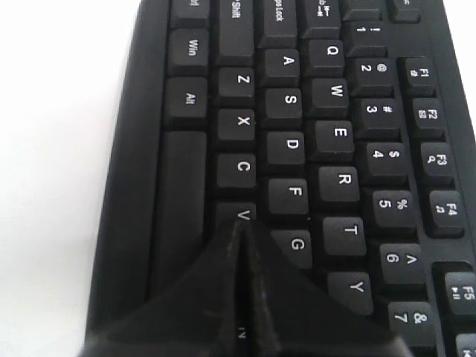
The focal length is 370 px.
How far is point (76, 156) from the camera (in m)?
0.15
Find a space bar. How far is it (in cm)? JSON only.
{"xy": [178, 209], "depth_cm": 13.1}
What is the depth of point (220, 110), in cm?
14.4
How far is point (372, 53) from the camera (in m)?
0.16
